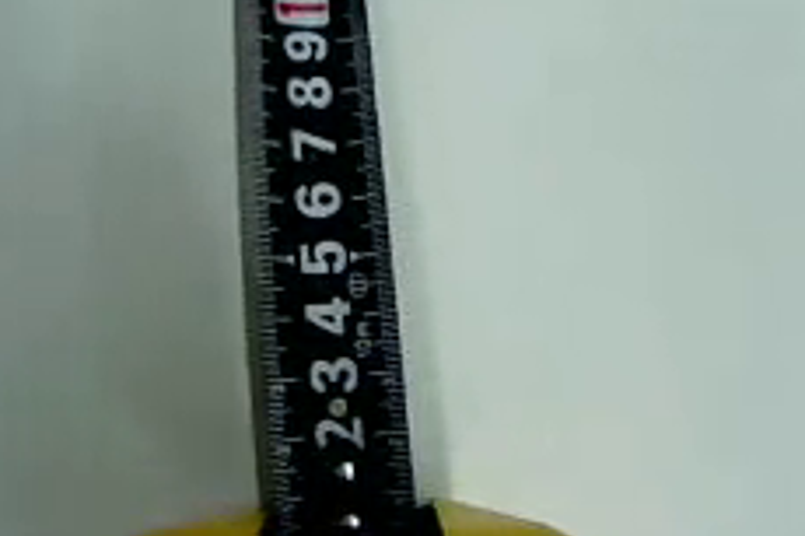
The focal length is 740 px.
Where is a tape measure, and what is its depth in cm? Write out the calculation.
Pixel: (316, 215)
Edges: (242, 88), (371, 77)
Size in pixels = sqrt((371 - 242)^2 + (88 - 77)^2) = 129 px
Physical size ≈ 2.3 cm
Distance from the camera = focal length * physical size / size in pixels = 740 * 2.3 / 129 = 13.2 cm
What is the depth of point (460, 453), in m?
0.13
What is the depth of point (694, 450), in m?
0.12
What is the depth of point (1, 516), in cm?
12.6
